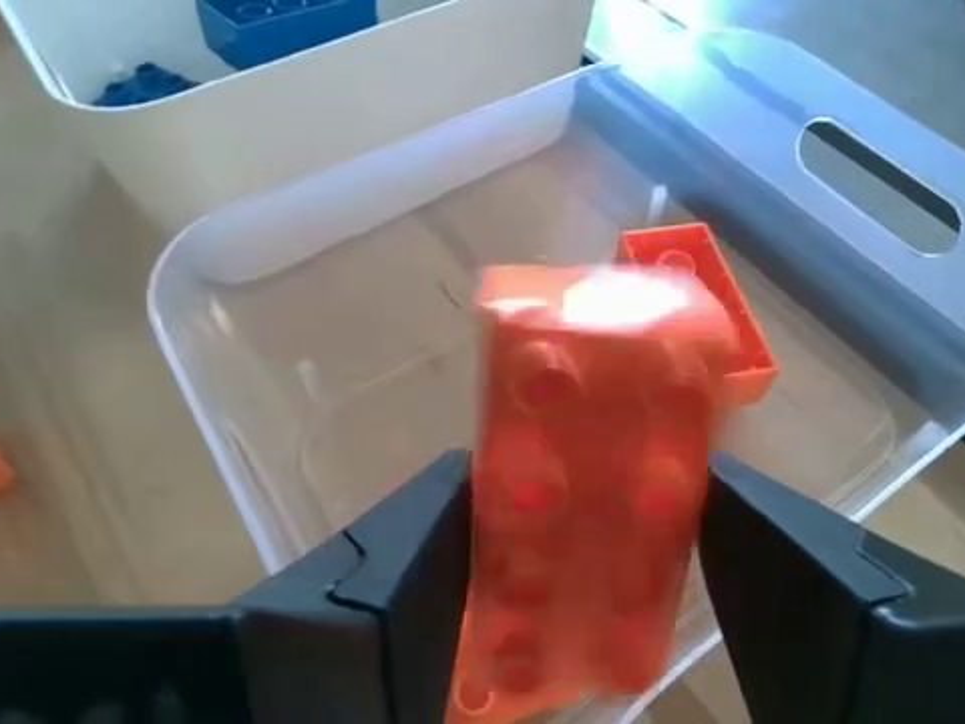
1. Estimate the straight-line distance from the gripper tips to the orange block. Report lengths in inches.
About 0.9 inches
